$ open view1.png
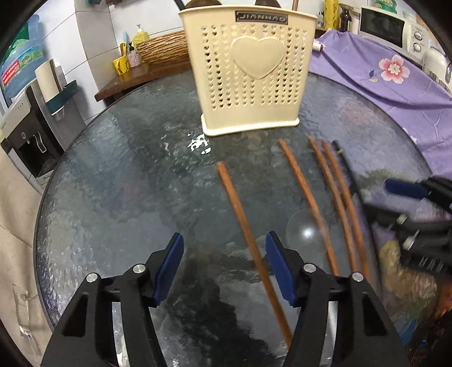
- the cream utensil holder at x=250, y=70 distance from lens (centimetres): 15
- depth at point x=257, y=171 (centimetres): 17
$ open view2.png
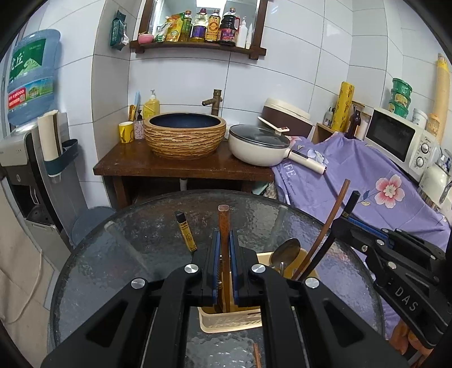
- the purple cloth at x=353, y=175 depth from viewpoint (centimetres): 71
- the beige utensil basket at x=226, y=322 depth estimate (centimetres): 17
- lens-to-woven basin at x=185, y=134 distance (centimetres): 61
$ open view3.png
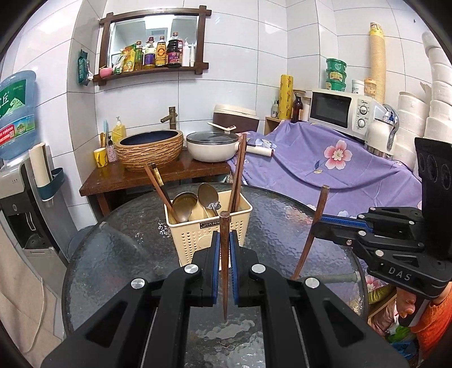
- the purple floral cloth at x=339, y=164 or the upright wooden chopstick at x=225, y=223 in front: upright wooden chopstick
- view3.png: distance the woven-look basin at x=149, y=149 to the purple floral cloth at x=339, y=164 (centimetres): 92
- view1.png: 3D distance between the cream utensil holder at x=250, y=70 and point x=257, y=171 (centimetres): 11
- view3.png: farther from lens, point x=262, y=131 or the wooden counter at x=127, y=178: point x=262, y=131
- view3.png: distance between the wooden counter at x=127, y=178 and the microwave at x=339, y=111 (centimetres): 120
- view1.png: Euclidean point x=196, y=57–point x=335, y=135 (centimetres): 21
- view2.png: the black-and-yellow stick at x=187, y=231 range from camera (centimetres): 14
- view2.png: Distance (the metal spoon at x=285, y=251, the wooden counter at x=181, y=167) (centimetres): 56
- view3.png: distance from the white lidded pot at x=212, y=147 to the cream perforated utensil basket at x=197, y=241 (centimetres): 61
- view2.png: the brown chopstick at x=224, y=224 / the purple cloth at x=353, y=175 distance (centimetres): 87
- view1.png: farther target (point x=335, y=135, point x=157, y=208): point x=335, y=135
